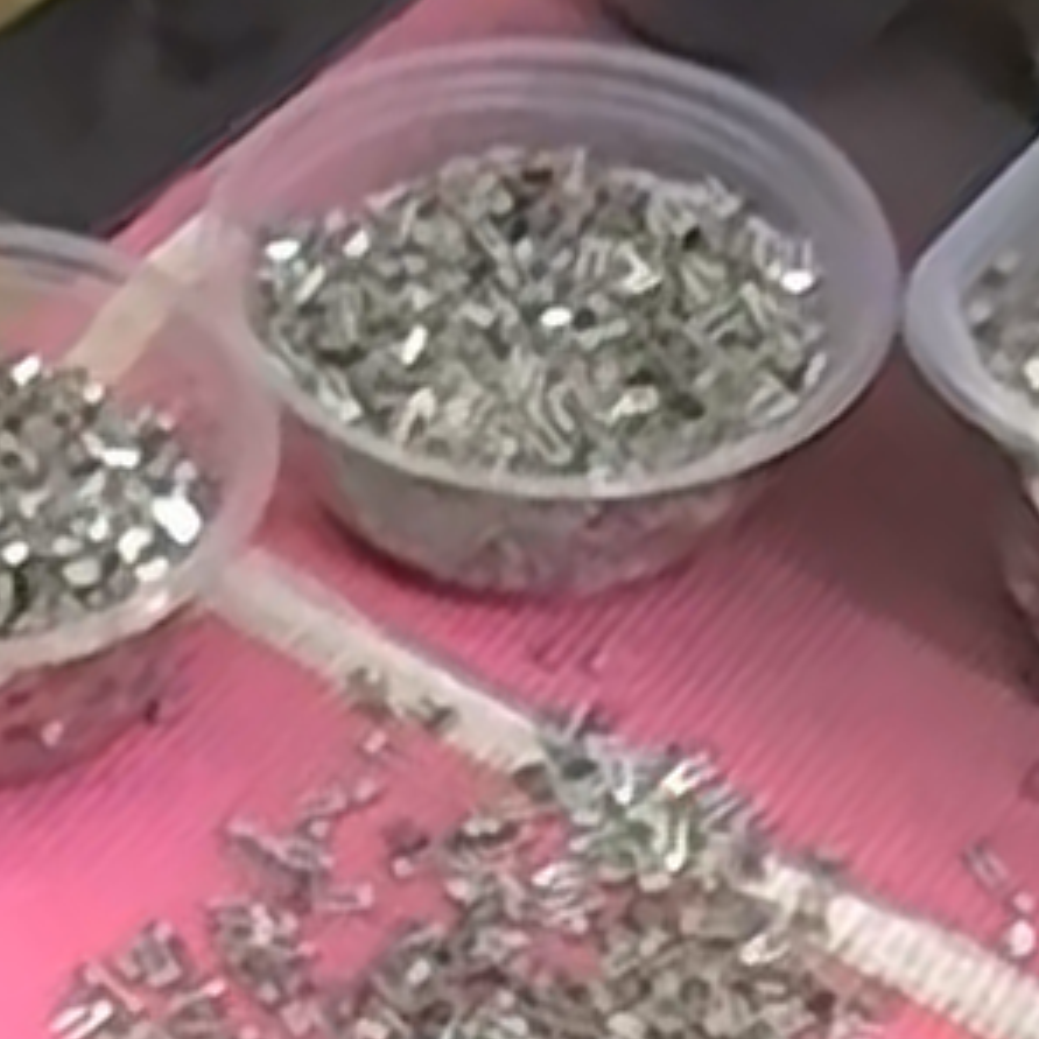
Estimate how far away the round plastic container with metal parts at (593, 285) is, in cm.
55.6
